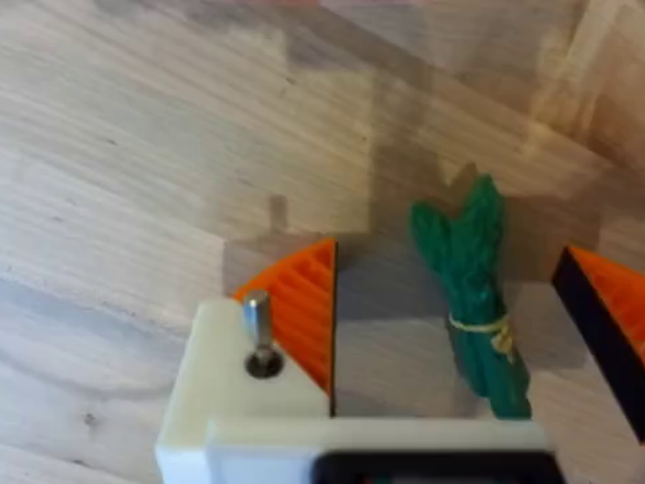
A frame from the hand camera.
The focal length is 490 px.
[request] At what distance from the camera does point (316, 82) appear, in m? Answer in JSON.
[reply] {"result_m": 0.173}
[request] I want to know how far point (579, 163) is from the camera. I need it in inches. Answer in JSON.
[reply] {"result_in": 7.4}
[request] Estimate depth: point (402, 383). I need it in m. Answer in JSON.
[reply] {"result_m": 0.223}
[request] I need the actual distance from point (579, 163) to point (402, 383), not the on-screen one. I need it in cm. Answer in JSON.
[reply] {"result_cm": 11.9}
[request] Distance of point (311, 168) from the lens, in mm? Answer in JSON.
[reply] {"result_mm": 185}
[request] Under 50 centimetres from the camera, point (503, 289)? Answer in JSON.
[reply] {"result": true}
